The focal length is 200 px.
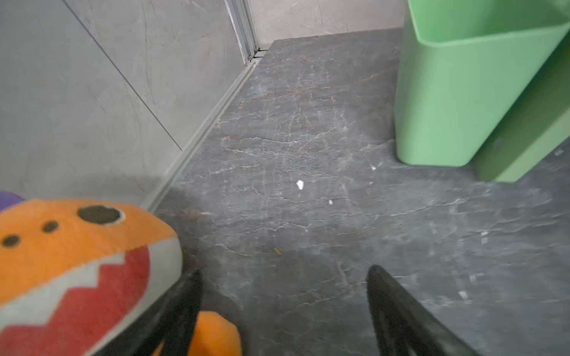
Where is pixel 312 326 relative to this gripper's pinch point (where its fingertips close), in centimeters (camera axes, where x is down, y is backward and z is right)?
(4.5, -3.6, 1.9)

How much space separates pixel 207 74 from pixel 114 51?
156 millimetres

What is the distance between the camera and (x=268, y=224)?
0.178 metres

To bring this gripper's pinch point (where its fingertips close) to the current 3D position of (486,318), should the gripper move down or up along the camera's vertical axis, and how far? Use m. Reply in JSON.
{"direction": "down", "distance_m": 0.031}

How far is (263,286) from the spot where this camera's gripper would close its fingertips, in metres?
0.066

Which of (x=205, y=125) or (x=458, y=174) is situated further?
(x=205, y=125)

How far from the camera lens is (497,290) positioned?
0.400 ft

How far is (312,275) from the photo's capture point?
147mm

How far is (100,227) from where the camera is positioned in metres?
0.114

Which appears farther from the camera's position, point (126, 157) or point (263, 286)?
point (126, 157)

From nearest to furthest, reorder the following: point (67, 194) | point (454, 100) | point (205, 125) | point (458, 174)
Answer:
1. point (454, 100)
2. point (458, 174)
3. point (67, 194)
4. point (205, 125)

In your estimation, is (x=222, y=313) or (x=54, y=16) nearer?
(x=222, y=313)

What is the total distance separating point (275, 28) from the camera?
434 millimetres

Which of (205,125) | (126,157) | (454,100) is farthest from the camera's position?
(205,125)

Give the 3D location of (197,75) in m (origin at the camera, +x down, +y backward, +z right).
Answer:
(-0.155, -0.354, -0.155)

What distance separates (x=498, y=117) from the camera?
124mm

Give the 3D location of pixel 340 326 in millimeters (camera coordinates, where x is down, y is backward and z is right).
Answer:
(94, -127, 36)

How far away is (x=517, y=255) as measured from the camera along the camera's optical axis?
0.130 meters

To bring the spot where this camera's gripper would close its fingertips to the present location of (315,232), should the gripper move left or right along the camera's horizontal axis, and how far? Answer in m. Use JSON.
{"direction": "right", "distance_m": 0.026}

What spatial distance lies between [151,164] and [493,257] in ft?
1.226

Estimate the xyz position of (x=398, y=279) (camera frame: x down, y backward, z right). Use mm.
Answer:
(70, -135, 78)

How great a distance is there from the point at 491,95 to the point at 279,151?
0.172 meters

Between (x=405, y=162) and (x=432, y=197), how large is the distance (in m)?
0.033

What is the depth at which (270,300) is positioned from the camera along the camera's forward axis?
143 millimetres

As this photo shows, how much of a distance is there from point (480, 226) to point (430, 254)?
43 millimetres

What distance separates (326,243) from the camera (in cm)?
15.9

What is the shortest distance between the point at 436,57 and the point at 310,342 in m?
0.173
